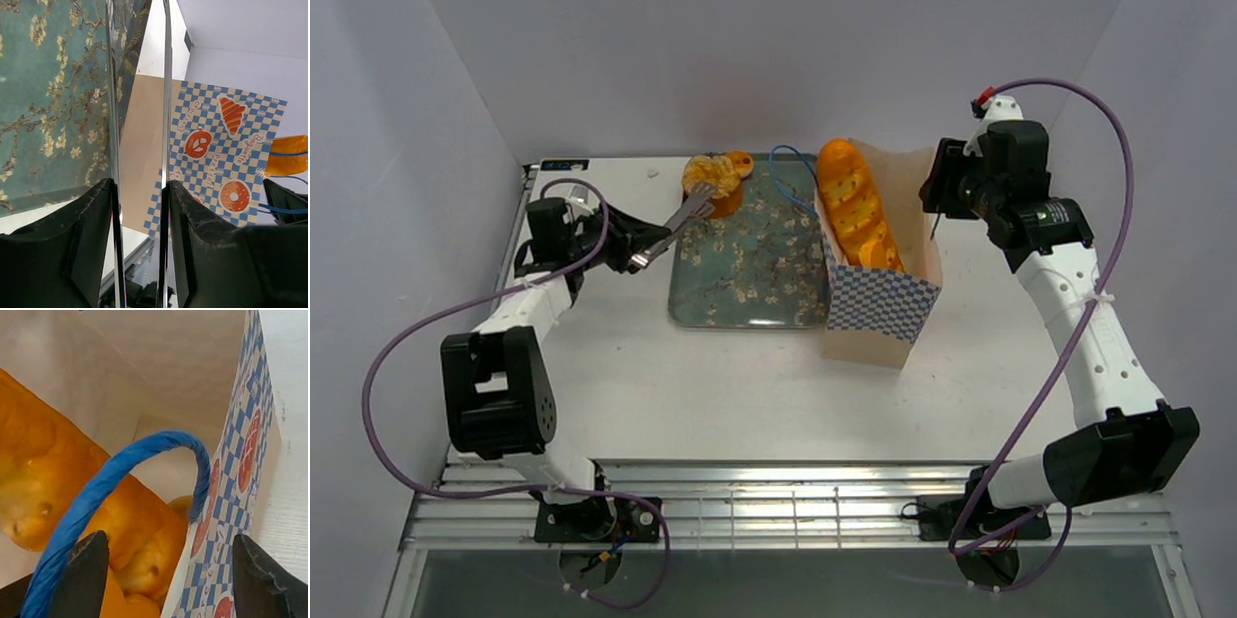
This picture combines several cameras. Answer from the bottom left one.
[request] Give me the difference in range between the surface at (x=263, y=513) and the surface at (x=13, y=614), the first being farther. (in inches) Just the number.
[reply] 13.7
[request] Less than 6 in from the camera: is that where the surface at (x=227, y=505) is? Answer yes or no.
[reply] No
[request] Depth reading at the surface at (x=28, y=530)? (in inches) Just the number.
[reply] 9.3
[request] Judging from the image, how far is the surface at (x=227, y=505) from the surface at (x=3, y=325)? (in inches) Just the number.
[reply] 6.5
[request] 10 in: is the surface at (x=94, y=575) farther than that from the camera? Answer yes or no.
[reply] No
